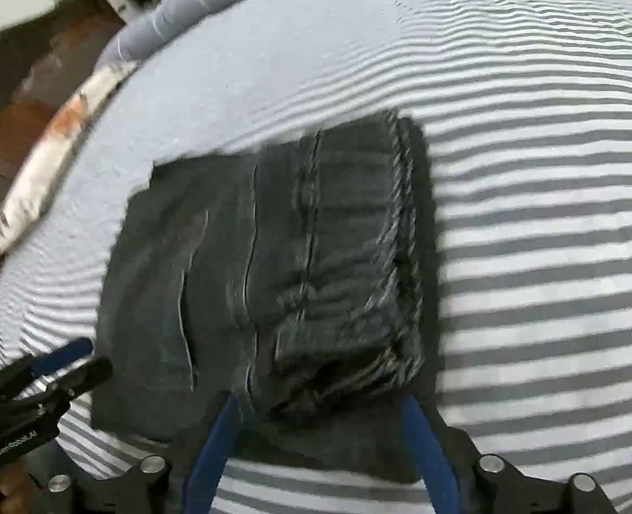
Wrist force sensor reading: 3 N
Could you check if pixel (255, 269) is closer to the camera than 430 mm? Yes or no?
yes

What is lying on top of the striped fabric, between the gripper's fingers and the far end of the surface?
A folded dark garment is lying on top of the striped fabric.

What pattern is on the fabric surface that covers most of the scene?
The fabric surface has a pattern of stripes.

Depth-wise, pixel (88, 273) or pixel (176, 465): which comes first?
pixel (176, 465)

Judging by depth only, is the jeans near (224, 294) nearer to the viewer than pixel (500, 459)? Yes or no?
no

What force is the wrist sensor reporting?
3 N

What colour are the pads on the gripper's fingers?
The pads on the gripper's fingers are blue.

